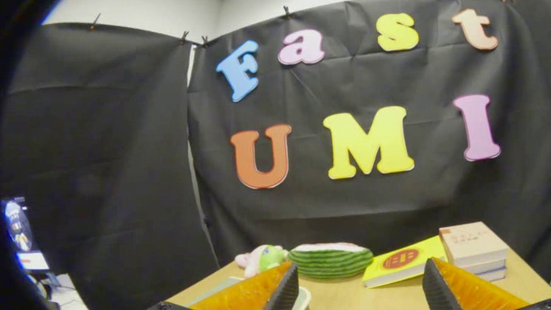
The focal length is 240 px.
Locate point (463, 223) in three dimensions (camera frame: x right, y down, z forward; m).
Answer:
(0.717, 0.316, 0.708)

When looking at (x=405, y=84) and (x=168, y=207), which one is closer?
(x=405, y=84)

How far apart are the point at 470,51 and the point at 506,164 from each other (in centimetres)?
57.7

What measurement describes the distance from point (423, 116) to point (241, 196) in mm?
913

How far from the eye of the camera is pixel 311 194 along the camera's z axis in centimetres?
101.5

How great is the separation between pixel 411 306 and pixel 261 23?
5.372ft

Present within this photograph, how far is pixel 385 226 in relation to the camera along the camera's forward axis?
2.793ft

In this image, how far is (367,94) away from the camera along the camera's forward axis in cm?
92.7

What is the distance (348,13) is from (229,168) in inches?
41.34

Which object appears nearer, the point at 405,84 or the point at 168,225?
the point at 405,84

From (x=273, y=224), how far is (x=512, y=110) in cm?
120.1

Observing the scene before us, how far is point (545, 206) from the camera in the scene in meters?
0.492

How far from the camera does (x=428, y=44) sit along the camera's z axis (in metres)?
0.788

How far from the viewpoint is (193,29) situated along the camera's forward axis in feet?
5.286

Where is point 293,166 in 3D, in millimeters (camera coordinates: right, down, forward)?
(79, 58, 1062)

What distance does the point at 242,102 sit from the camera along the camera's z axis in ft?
4.046

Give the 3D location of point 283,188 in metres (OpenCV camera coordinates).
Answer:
(0.034, 0.169, 1.076)

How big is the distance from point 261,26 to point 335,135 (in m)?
0.889

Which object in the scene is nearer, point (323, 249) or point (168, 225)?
point (323, 249)

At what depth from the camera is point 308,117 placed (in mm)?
1053

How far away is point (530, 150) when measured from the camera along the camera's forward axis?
555 mm
